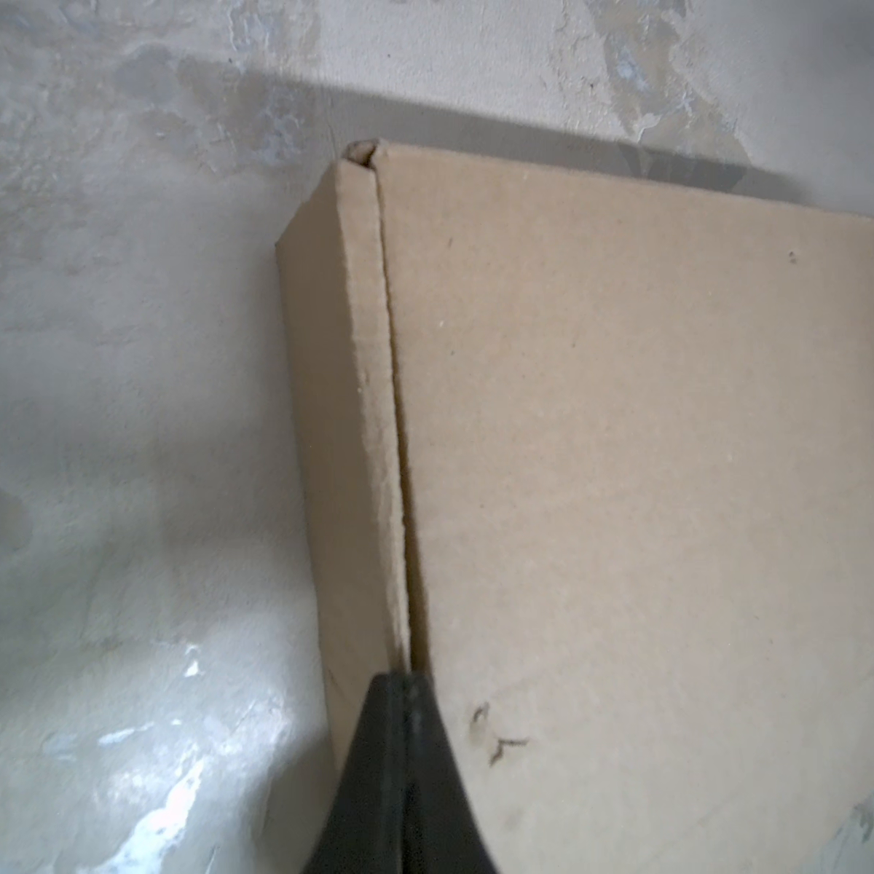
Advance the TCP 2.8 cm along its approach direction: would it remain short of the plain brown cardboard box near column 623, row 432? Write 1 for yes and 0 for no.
1

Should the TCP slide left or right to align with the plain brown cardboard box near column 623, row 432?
From what I can see, right.

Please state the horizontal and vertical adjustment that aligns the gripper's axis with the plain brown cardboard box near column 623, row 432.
It's 5.9 cm right and 3.0 cm up in the gripper's frame.

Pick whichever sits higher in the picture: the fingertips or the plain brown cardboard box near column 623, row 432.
The plain brown cardboard box near column 623, row 432 is higher in the picture.

